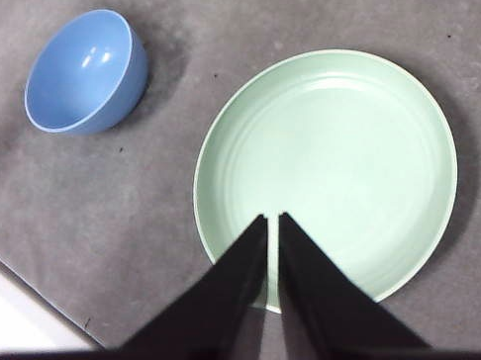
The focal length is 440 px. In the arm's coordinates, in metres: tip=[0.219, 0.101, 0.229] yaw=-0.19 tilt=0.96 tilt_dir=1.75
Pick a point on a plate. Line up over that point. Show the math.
Plate: pixel (328, 172)
Spot straight below the gripper: (417, 309)
Gap right in the image: about -0.050 m
Gap up in the image: about 0.096 m
Image right, in the arm's axes = (cos(yaw), sin(yaw)) = (cos(-0.19), sin(-0.19)) = (0.982, -0.189)
Image up, in the arm's axes = (-sin(yaw), cos(yaw)) = (0.189, 0.982)
Move = gap right * image right + gap up * image up = -0.050 * (0.982, -0.189) + 0.096 * (0.189, 0.982) = (-0.031, 0.104) m
Target = tip + move = (0.219, 0.101) + (-0.031, 0.104) = (0.188, 0.205) m
Length of the move = sqrt((-0.031)^2 + 0.104^2) = 0.109 m
Already lined up (within 0.02 m)? 0.109 >= 0.02, so no
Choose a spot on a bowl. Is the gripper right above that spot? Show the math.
Bowl: pixel (86, 72)
Spot straight below the gripper: (417, 309)
Gap right in the image: about -0.314 m
Gap up in the image: about 0.249 m
Image right, in the arm's axes = (cos(yaw), sin(yaw)) = (cos(-0.19), sin(-0.19)) = (0.982, -0.189)
Image up, in the arm's axes = (-sin(yaw), cos(yaw)) = (0.189, 0.982)
Move = gap right * image right + gap up * image up = -0.314 * (0.982, -0.189) + 0.249 * (0.189, 0.982) = (-0.261, 0.304) m
Target = tip + move = (0.219, 0.101) + (-0.261, 0.304) = (-0.042, 0.405) m
Length of the move = sqrt((-0.261)^2 + 0.304^2) = 0.401 m
Lined up (within 0.02 m)? 0.401 >= 0.02, so no
